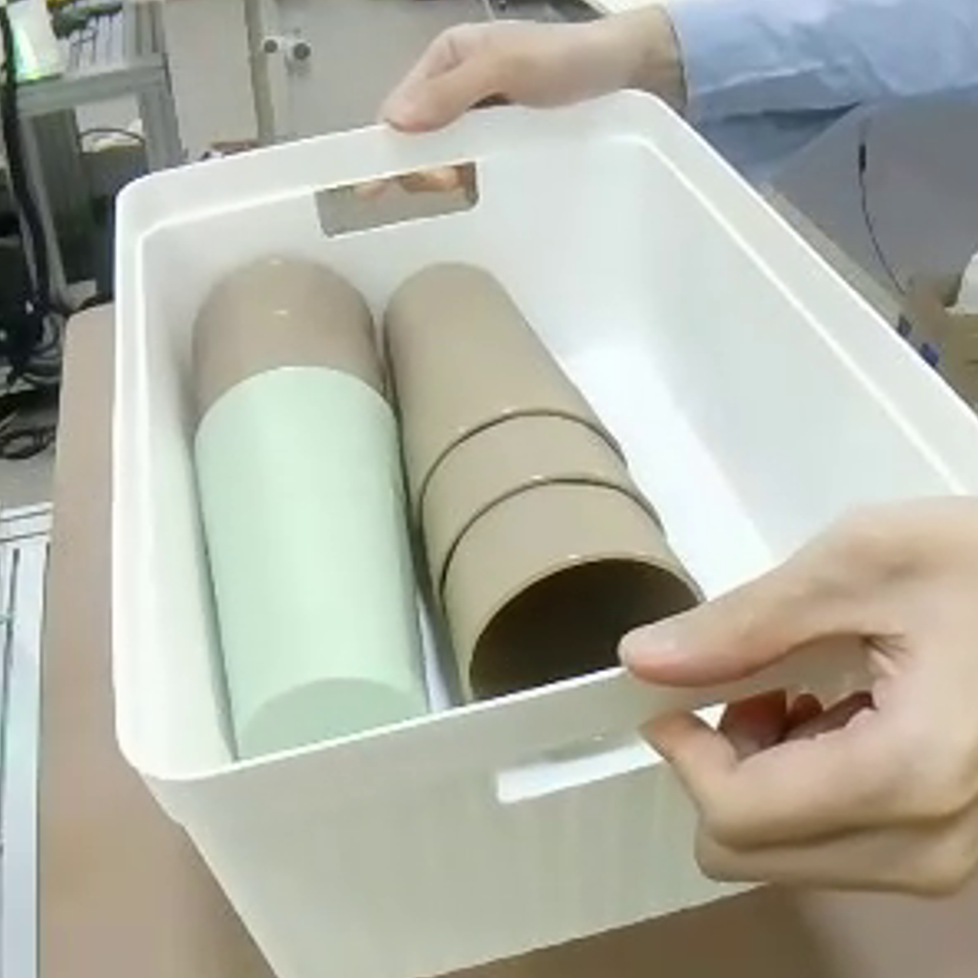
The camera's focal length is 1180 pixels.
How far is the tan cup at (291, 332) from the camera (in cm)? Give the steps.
True span ~ 8.2 cm
Endpoints: (194, 345), (371, 322)
Apparent span = sqrt((371 - 194)**2 + (345 - 322)**2) = 178 px
Distance from the camera = focal length * true span / apparent span = 1180 * 8.2 / 178 = 54.4 cm
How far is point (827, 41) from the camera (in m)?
0.571
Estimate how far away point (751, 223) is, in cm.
45.9
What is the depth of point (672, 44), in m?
0.570
